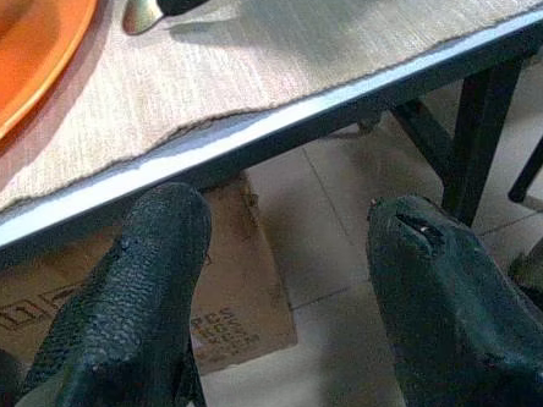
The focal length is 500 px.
Find the distance between pixel x=458, y=262 and pixel x=166, y=241. Measure in centimetres. Digits only. Answer: 4.2
Who's closer to the camera, pixel x=521, y=187 or pixel x=466, y=403? Answer: pixel x=466, y=403
Give an estimate of the distance between pixel x=521, y=187 and pixel x=466, y=403. Measure in centimetres. Digits only. Answer: 87.0
Please give distance of pixel x=130, y=154 from pixel x=407, y=302. Measure in centimetres. Digits only. Answer: 15.4
quick q: pixel x=458, y=262 farther from cam than pixel x=294, y=323? Write 1 for yes and 0 for no. Answer: 0
